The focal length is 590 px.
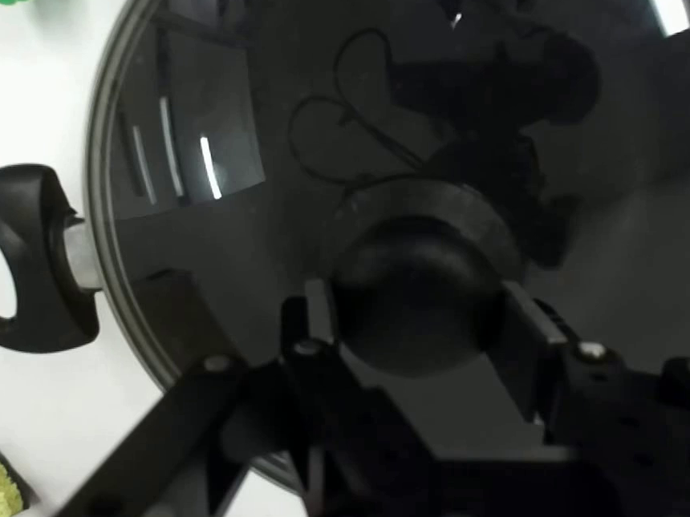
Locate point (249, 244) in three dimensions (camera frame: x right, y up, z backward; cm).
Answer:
(-3.5, 0.5, -21.3)

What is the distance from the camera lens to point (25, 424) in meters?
0.39

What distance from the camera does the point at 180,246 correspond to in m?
0.21

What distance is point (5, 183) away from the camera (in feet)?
0.73

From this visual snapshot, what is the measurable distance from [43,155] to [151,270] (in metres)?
0.16

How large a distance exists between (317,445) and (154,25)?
0.15 meters

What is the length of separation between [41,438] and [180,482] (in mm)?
371

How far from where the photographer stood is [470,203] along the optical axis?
163 mm

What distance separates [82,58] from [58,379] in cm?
20.8

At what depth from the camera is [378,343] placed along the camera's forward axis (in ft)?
0.52

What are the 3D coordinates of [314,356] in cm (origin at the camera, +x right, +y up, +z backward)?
(-0.7, -2.1, -12.4)

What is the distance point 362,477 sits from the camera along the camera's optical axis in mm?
86

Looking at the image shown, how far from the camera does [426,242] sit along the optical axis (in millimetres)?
153

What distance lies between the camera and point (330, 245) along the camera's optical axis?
0.16 meters

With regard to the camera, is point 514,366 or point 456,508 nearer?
point 456,508

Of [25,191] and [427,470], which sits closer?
[427,470]

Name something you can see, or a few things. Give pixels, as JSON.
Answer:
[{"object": "lid", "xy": [428, 155]}]
